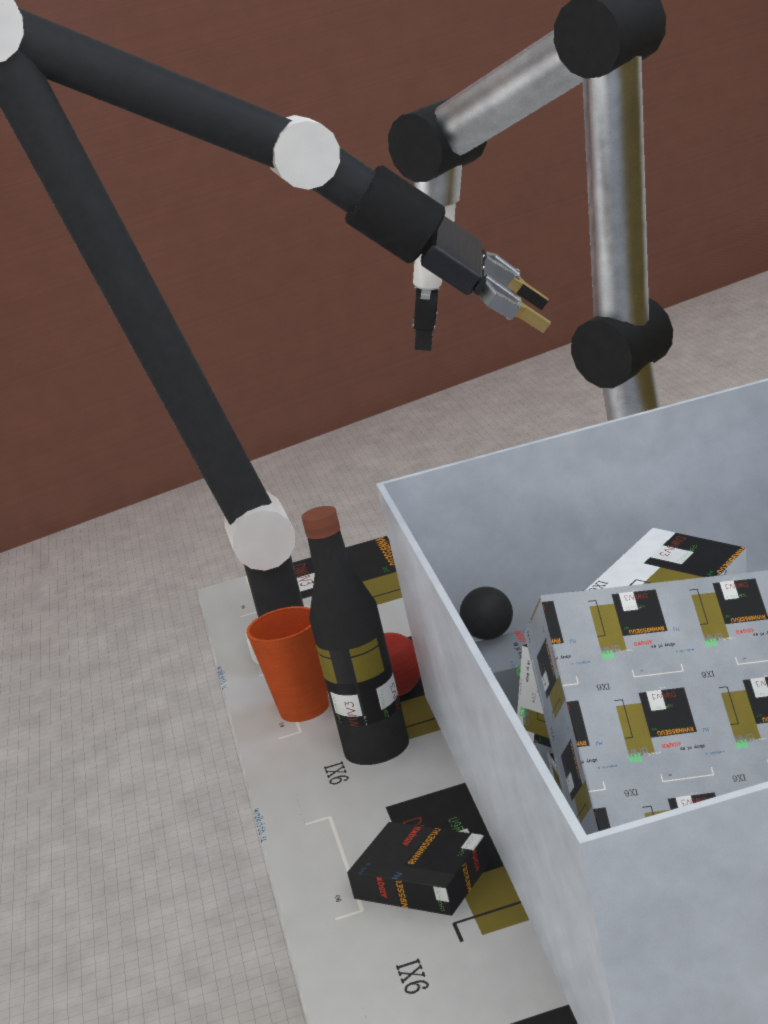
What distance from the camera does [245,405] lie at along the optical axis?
461.8 centimetres

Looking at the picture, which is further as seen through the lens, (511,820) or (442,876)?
(442,876)

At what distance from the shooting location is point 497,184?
15.839 ft

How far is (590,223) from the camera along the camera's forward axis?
161.0 cm

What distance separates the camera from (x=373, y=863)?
3.740ft

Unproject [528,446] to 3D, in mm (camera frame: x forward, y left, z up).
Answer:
(1345, -129, 59)

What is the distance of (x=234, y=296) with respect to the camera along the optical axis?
4.516 metres

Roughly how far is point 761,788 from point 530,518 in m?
0.598

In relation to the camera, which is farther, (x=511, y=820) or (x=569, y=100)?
(x=569, y=100)

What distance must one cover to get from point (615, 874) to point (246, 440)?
12.854 feet

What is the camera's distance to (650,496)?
1.383 m

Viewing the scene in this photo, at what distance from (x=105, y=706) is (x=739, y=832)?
2.658 m

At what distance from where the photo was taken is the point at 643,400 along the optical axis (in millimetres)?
1673

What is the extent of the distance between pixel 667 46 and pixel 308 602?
151.33 inches

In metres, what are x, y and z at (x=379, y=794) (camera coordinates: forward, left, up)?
(1.277, 0.004, -0.240)

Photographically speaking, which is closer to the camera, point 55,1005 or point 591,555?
point 591,555

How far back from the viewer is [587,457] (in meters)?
1.359
